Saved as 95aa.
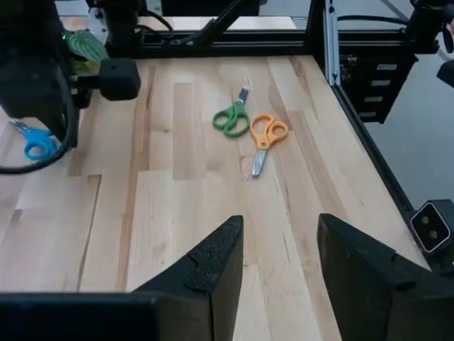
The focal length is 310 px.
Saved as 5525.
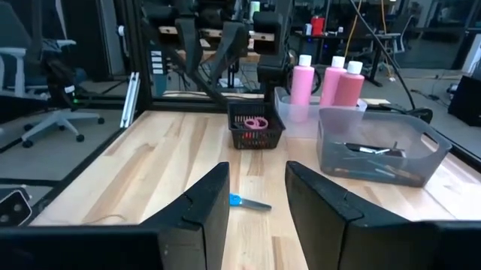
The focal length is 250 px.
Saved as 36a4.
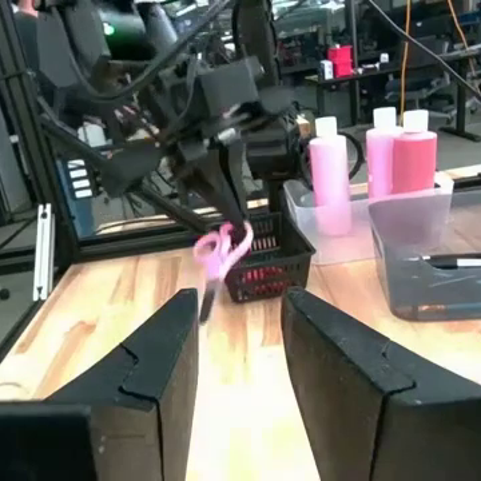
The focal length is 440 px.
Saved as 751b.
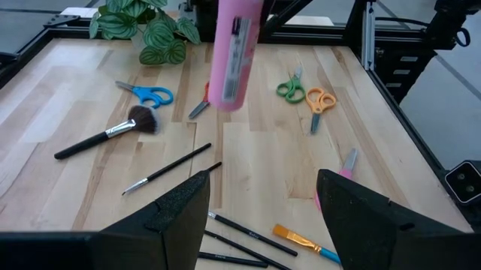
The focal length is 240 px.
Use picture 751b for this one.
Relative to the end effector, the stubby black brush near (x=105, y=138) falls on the left.
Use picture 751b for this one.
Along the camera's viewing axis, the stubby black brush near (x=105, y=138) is 37.1 centimeters out.
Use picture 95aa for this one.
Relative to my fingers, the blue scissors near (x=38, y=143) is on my left.
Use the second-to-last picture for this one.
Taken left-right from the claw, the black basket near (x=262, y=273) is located 5.1 centimeters to the right.
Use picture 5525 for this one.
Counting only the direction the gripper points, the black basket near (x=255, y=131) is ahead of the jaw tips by 35.8 centimeters.
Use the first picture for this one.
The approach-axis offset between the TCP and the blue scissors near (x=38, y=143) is 29.5 centimeters.
